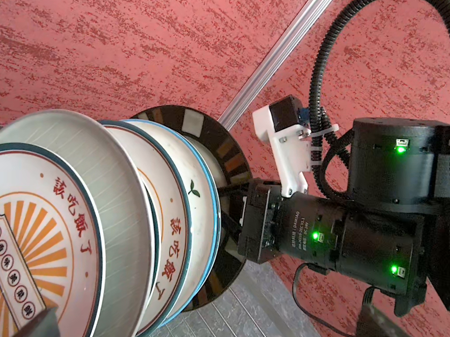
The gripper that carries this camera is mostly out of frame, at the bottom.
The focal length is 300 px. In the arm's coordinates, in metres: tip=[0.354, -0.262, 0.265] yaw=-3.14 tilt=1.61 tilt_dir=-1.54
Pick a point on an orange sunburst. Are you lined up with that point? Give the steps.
Orange sunburst: pixel (5, 252)
Where the gripper would land if it went straight down: below the picture
Error right in the picture ≈ -0.078 m
Error up in the picture ≈ 0.118 m
Picture right, in the arm's axes = (cos(yaw), sin(yaw)) = (cos(-3.14), sin(-3.14)) = (-1.000, -0.002)
Picture up, in the arm's axes = (-sin(yaw), cos(yaw)) = (0.002, -1.000)
Move = error right × picture right + error up × picture up = -0.078 × (-1.000, -0.002) + 0.118 × (0.002, -1.000) = (0.078, -0.118) m
Goal = tip + move = (0.354, -0.262) + (0.078, -0.118) = (0.432, -0.380) m
Length of the move = √(0.078² + (-0.118)²) = 0.141 m
Lined up (within 0.02 m)? 0.141 ≥ 0.02, so no
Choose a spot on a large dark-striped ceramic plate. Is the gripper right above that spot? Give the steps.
Large dark-striped ceramic plate: pixel (227, 145)
Where the gripper would land if it went straight down: below the picture
Error right in the picture ≈ 0.052 m
Error up in the picture ≈ 0.257 m
Picture right, in the arm's axes = (cos(yaw), sin(yaw)) = (cos(-3.14), sin(-3.14)) = (-1.000, -0.002)
Picture up, in the arm's axes = (-sin(yaw), cos(yaw)) = (0.002, -1.000)
Move = error right × picture right + error up × picture up = 0.052 × (-1.000, -0.002) + 0.257 × (0.002, -1.000) = (-0.051, -0.257) m
Goal = tip + move = (0.354, -0.262) + (-0.051, -0.257) = (0.303, -0.519) m
Length of the move = √((-0.051)² + (-0.257)²) = 0.262 m
Lined up (within 0.02 m)? 0.262 ≥ 0.02, so no
